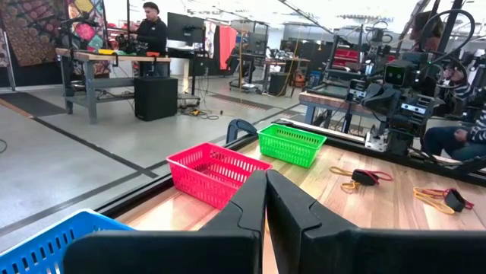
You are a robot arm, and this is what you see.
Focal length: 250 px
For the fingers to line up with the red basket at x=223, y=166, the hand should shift 52 mm left.
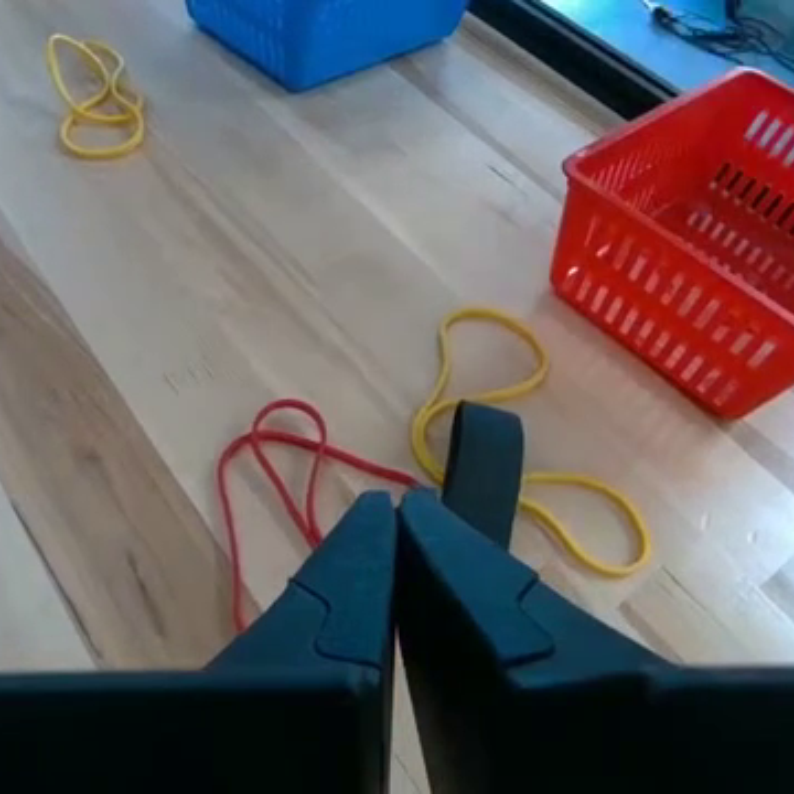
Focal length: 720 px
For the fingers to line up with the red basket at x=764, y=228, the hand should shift 194 mm right.
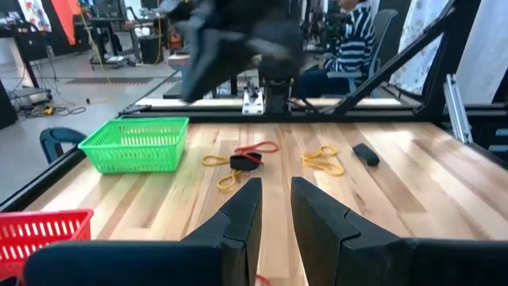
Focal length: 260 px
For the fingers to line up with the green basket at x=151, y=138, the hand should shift 211 mm left.
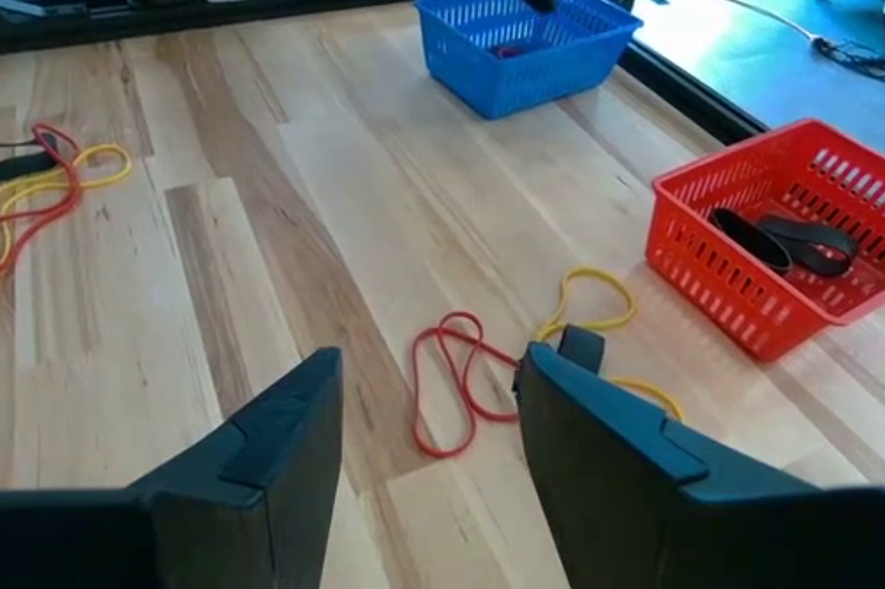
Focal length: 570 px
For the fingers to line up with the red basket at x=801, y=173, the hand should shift 262 mm right.
